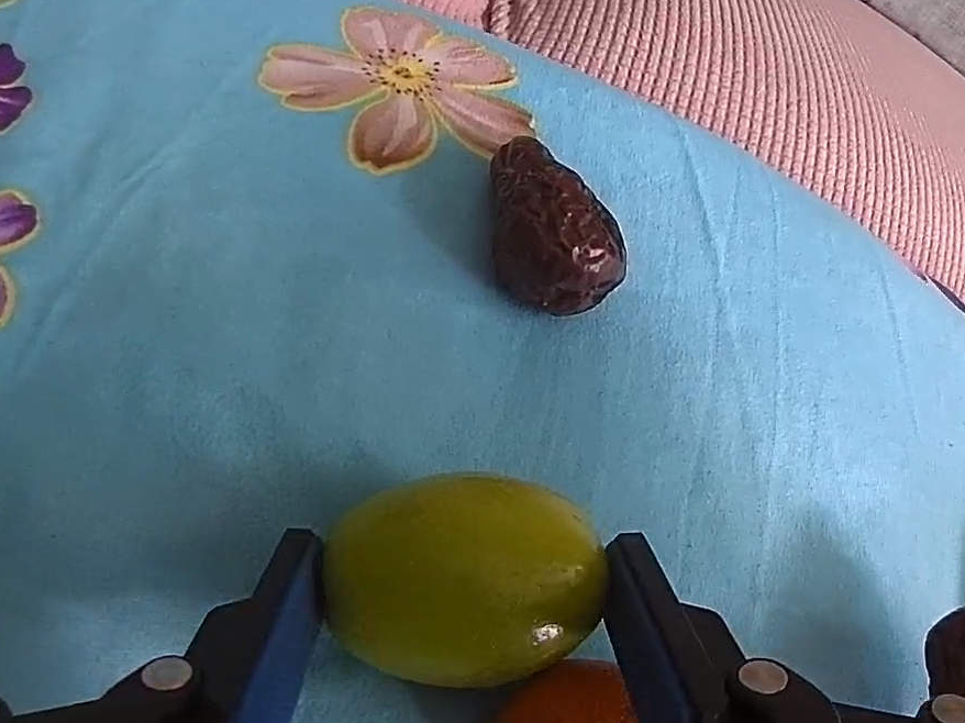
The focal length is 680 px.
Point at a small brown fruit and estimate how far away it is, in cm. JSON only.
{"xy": [557, 241], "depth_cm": 15.7}
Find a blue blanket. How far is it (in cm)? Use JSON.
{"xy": [33, 275], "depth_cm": 13.2}
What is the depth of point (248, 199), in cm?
16.1
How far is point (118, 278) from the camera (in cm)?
13.9
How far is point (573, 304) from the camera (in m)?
0.165
